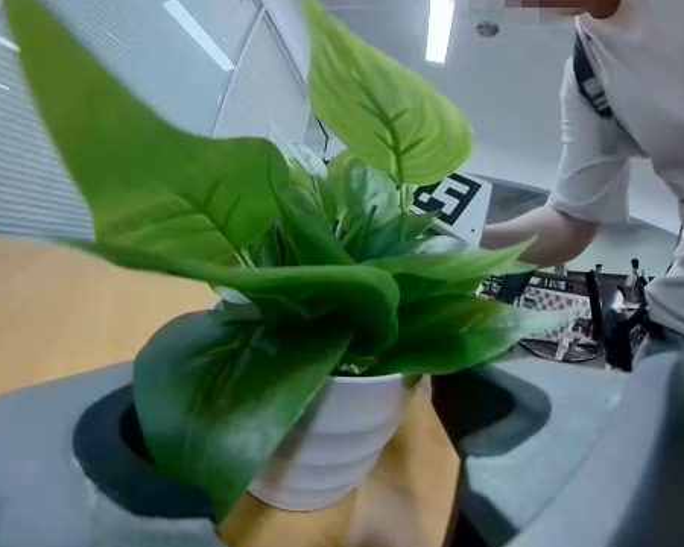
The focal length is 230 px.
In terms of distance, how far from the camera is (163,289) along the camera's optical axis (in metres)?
0.34

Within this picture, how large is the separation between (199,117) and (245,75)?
507mm

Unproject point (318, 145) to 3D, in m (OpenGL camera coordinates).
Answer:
(-0.296, 1.666, -2.671)

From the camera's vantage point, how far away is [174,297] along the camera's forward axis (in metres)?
0.33

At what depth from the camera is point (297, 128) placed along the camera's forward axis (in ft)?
6.20

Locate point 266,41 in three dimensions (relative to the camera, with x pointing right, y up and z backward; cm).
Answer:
(-52.1, 162.6, -107.7)

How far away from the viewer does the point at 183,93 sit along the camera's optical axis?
709 mm

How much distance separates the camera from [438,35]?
51.13 inches

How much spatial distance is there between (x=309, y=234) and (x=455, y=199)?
0.15 metres

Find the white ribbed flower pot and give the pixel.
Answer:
(332, 438)

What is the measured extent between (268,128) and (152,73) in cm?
98.0

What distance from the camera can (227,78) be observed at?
0.91 m

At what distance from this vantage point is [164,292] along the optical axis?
338 mm

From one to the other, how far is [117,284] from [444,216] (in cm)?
47.0

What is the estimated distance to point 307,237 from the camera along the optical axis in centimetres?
9.4
